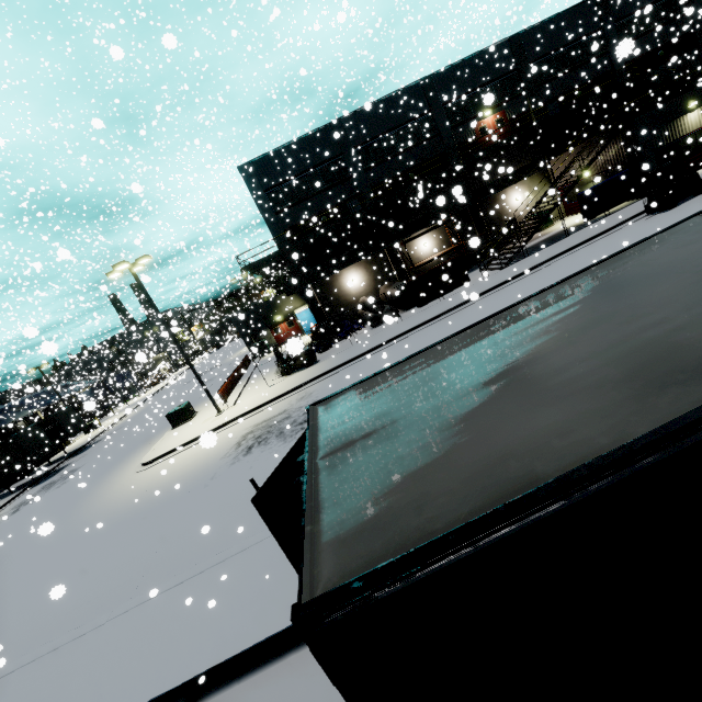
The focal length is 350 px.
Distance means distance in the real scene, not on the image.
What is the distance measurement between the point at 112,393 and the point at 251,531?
72.7m

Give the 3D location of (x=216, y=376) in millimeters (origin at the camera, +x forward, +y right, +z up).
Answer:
(40688, -15576, -2988)

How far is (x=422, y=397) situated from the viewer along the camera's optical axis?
309 centimetres

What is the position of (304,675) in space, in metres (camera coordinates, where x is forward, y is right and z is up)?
(5.44, -0.72, -5.02)

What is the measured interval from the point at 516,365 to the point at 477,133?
110ft

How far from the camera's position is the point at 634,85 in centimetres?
2788

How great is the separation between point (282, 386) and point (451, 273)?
41.9 feet

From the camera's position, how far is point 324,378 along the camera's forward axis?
19.3 meters

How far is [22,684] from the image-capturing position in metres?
7.43

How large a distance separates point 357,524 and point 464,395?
4.38ft

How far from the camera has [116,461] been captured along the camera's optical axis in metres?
24.1

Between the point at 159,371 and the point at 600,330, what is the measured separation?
84766 mm

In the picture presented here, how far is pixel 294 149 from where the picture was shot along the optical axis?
27688mm

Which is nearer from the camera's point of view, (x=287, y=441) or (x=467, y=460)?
(x=467, y=460)

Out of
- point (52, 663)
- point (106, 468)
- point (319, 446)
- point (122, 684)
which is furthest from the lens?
point (106, 468)

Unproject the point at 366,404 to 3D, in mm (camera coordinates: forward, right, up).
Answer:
(3521, 160, -534)

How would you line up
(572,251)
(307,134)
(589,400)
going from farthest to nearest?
(307,134) → (572,251) → (589,400)

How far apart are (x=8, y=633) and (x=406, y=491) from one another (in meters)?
14.9

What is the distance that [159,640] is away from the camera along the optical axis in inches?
269

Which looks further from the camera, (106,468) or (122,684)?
(106,468)

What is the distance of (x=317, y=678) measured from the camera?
5312mm

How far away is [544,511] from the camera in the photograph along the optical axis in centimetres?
163
